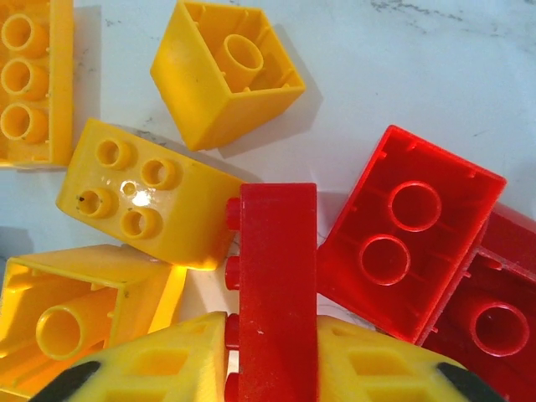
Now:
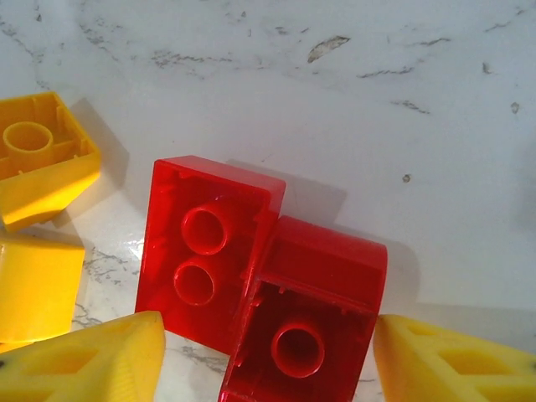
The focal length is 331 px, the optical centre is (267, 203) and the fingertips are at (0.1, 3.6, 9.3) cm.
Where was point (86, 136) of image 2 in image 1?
[293, 66]
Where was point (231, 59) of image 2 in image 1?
[462, 18]
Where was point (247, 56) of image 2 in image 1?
[481, 19]
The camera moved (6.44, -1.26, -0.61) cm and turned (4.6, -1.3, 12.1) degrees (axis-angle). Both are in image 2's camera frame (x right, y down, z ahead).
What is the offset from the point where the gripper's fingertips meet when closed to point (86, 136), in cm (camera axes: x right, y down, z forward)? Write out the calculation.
Match in image 1: (293, 66)
Lens distortion: small
With the camera's turn undone = (293, 66) rotated by (-4.6, 1.3, -12.1) degrees = (274, 93)
Disparity in x = 274 − 86 = 188 px
Pixels from centre = 274 − 267 = 7 px
Depth = (focal length × move right − pixels from centre × move ahead) / disparity = (331 × 6.44 − 7 × (-0.61)) / 188 = (2131.64 − (-4.27)) / 188 = 2135.91 / 188 = 11.4 cm
Right of the camera = (x − centre x) × depth / focal length = (86 − 267) × 11.4 / 331 = -6.2 cm
Down from the camera = (y − centre y) × depth / focal length = (136 − 203) × 11.4 / 331 = -2.3 cm
Offset = (right, down, depth) − fingertips = (-6.2, -2.3, 11.4) − (0.1, 3.6, 9.3) = (-6.3, -5.9, 2.1) cm
Would closing now pinch that exact spot? no
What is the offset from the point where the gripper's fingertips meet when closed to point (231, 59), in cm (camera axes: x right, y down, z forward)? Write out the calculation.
Match in image 1: (462, 18)
Lens distortion: small
With the camera's turn undone = (462, 18) rotated by (-4.6, 1.3, -12.1) degrees = (424, 14)
Disparity in x = 424 − 231 = 193 px
Pixels from centre = 424 − 267 = 157 px
Depth = (focal length × move right − pixels from centre × move ahead) / disparity = (331 × 6.44 − 157 × (-0.61)) / 193 = (2131.64 − (-95.77)) / 193 = 2227.41 / 193 = 11.5 cm
Right of the camera = (x − centre x) × depth / focal length = (231 − 267) × 11.5 / 331 = -1.3 cm
Down from the camera = (y − centre y) × depth / focal length = (59 − 203) × 11.5 / 331 = -5.0 cm
Offset = (right, down, depth) − fingertips = (-1.3, -5.0, 11.5) − (0.1, 3.6, 9.3) = (-1.4, -8.6, 2.2) cm
Would closing now pinch that exact spot? no
